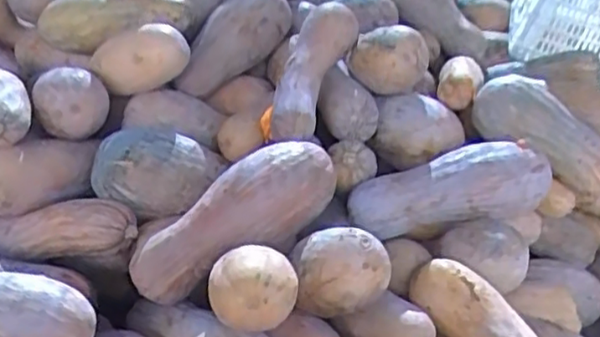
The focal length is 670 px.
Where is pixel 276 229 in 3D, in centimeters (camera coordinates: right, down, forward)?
(-4.5, 11.5, 125.8)

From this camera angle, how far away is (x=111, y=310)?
1331 millimetres

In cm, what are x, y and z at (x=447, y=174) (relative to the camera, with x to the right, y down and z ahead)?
(31.7, 1.3, 144.7)

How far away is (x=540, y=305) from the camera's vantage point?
142.6 cm

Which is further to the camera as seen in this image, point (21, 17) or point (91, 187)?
point (21, 17)

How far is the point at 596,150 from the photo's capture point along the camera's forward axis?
5.229 feet

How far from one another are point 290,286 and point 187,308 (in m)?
0.25

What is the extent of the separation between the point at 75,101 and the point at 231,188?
14.21 inches

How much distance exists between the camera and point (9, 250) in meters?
1.27

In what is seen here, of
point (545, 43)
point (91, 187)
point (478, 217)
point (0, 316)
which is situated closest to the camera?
point (0, 316)

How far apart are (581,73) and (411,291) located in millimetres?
946

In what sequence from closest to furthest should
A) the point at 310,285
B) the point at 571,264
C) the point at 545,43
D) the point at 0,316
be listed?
the point at 0,316 < the point at 310,285 < the point at 571,264 < the point at 545,43

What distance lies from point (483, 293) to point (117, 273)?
0.71 m

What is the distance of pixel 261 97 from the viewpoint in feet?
4.93

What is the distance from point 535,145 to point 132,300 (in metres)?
0.95

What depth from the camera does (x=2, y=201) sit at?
129.1 cm

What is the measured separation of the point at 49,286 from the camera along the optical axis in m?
1.09

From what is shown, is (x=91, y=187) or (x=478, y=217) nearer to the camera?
(x=91, y=187)

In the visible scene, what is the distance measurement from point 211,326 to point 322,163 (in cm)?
38.4

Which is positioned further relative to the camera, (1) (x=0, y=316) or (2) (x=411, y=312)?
(2) (x=411, y=312)

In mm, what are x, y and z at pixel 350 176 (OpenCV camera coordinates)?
(113, 17, 1499)

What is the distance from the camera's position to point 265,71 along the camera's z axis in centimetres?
157.9

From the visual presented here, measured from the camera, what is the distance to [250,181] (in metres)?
1.25
